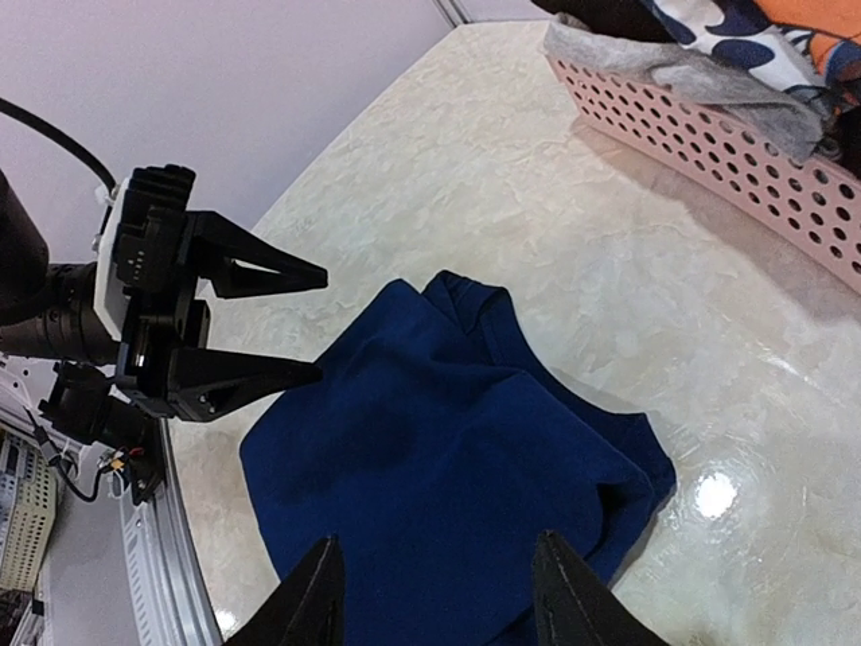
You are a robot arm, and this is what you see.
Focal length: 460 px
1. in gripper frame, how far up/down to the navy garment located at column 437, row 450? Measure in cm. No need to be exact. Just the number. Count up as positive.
-9
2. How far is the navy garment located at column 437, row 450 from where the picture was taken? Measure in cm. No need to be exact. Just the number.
25
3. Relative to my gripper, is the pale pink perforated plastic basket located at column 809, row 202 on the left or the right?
right
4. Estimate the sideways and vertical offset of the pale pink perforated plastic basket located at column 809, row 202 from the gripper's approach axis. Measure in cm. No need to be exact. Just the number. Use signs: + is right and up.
18, 7
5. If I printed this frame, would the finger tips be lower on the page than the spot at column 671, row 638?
no
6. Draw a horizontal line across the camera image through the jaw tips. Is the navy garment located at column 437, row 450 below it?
no
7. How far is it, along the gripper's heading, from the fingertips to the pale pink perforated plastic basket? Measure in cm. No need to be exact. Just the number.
11
